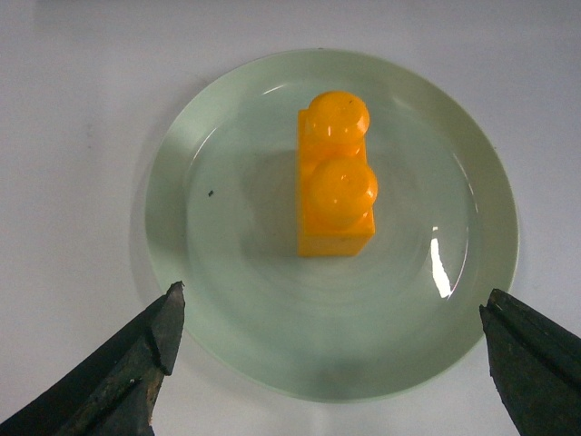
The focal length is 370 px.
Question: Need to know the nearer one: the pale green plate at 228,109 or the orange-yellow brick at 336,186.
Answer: The orange-yellow brick

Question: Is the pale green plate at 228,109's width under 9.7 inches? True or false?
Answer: True

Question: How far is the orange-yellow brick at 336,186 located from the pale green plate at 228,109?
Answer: 10.3 centimeters

